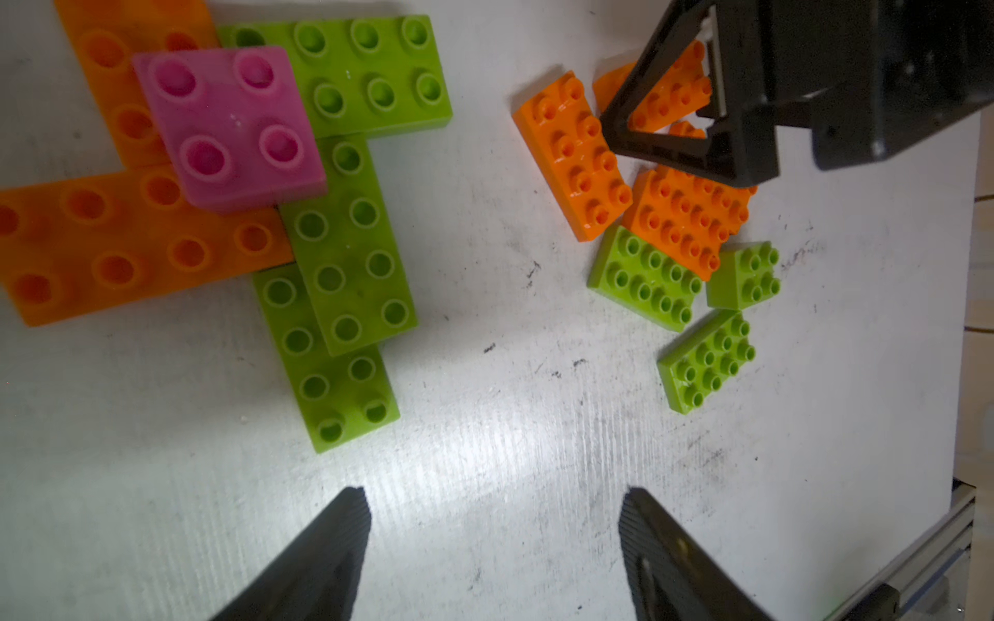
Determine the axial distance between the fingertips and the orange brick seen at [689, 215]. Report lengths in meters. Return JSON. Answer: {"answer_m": 0.126}
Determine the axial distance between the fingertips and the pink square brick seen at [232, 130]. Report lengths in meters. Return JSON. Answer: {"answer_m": 0.030}
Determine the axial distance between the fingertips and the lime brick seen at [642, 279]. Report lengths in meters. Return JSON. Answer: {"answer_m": 0.103}
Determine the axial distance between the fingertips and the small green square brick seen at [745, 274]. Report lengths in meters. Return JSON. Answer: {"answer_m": 0.119}
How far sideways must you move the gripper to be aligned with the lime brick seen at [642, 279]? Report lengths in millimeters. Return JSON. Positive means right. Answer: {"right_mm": 76}
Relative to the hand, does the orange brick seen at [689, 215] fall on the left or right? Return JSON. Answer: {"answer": "right"}
